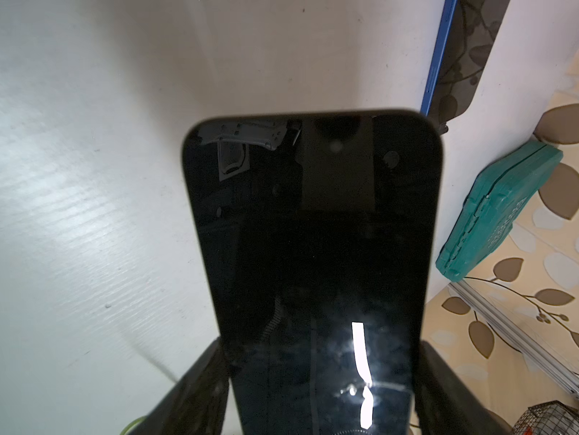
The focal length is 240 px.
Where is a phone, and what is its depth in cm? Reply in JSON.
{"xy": [313, 245], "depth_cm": 7.6}
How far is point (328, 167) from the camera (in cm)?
6.9
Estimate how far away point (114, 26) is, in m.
0.085
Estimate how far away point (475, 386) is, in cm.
65.8
